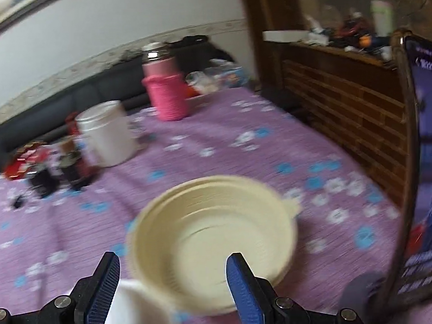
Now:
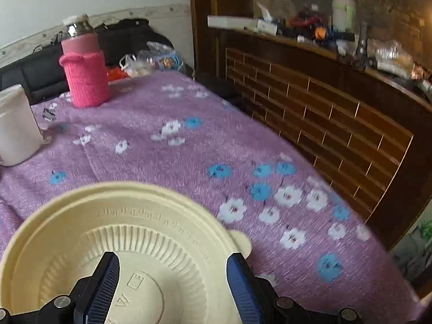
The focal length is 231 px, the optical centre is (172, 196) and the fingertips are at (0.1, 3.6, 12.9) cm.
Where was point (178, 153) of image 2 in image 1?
[253, 156]
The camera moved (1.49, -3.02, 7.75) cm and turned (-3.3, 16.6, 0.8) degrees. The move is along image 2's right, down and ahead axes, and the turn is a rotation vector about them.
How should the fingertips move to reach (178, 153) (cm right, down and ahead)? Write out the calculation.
In image 1: (253, 156)
Lens distortion: small
With the camera's turn undone = (253, 156) rotated by (3.3, -16.6, -0.8) degrees = (183, 144)
Shift in y = 144 - 153 = -9 px, too small to triangulate
Estimated depth ≈ 26.3 cm
Right of the camera = (x - centre x) × depth / focal length = (178 - 172) × 26.3 / 231 = 0.7 cm
Down from the camera = (y - centre y) × depth / focal length = (153 - 196) × 26.3 / 231 = -4.9 cm
From the fingertips = (right, down, depth) - fingertips = (0.7, -4.9, 26.3) - (0.1, 3.6, 12.9) = (0.6, -8.5, 13.4) cm
Between the fingers? no
